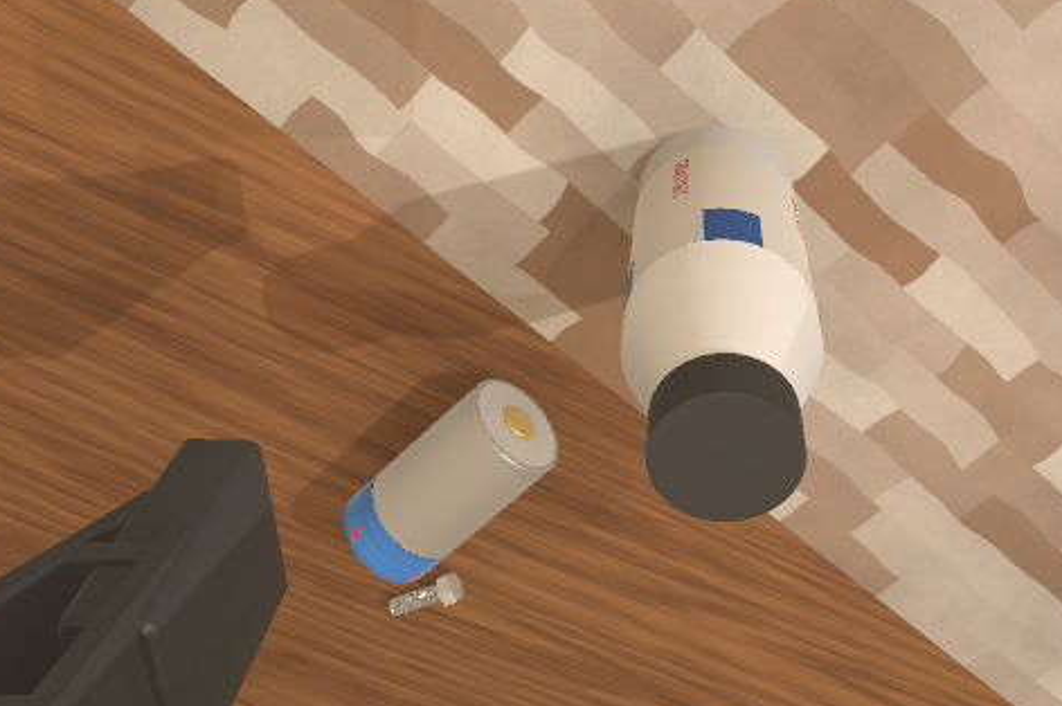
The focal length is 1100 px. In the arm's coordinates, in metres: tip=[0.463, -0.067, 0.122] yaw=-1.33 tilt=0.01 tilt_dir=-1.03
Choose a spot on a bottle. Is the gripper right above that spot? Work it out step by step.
Bottle: pixel (721, 324)
Going straight down, the gripper lands at: (731, 20)
Error right in the picture ≈ -0.004 m
Error up in the picture ≈ -0.035 m
Picture right, in the arm's axes = (cos(yaw), sin(yaw)) = (cos(-1.33), sin(-1.33)) = (0.238, -0.971)
Picture up, in the arm's axes = (-sin(yaw), cos(yaw)) = (0.971, 0.238)
Move = error right × picture right + error up × picture up = -0.004 × (0.238, -0.971) + (-0.035) × (0.971, 0.238) = (-0.035, -0.004) m
Goal = tip + move = (0.463, -0.067) + (-0.035, -0.004) = (0.428, -0.071) m
Length of the move = √((-0.035)² + (-0.004)²) = 0.035 m
Lined up (within 0.02 m)? 0.035 ≥ 0.02, so no
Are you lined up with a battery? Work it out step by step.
Battery: pixel (451, 482)
Going straight down, the gripper lands at: (731, 20)
Error right in the picture ≈ -0.077 m
Error up in the picture ≈ -0.127 m
Picture right, in the arm's axes = (cos(yaw), sin(yaw)) = (cos(-1.33), sin(-1.33)) = (0.238, -0.971)
Picture up, in the arm's axes = (-sin(yaw), cos(yaw)) = (0.971, 0.238)
Move = error right × picture right + error up × picture up = -0.077 × (0.238, -0.971) + (-0.127) × (0.971, 0.238) = (-0.142, 0.045) m
Goal = tip + move = (0.463, -0.067) + (-0.142, 0.045) = (0.321, -0.022) m
Length of the move = √((-0.142)² + 0.045²) = 0.149 m
Lined up (within 0.02 m)? 0.149 ≥ 0.02, so no
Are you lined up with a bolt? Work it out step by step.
Bolt: pixel (428, 594)
Going straight down, the gripper lands at: (731, 20)
Error right in the picture ≈ -0.094 m
Error up in the picture ≈ -0.196 m
Picture right, in the arm's axes = (cos(yaw), sin(yaw)) = (cos(-1.33), sin(-1.33)) = (0.238, -0.971)
Picture up, in the arm's axes = (-sin(yaw), cos(yaw)) = (0.971, 0.238)
Move = error right × picture right + error up × picture up = -0.094 × (0.238, -0.971) + (-0.196) × (0.971, 0.238) = (-0.213, 0.045) m
Goal = tip + move = (0.463, -0.067) + (-0.213, 0.045) = (0.250, -0.022) m
Length of the move = √((-0.213)² + 0.045²) = 0.218 m
Lined up (within 0.02 m)? 0.218 ≥ 0.02, so no
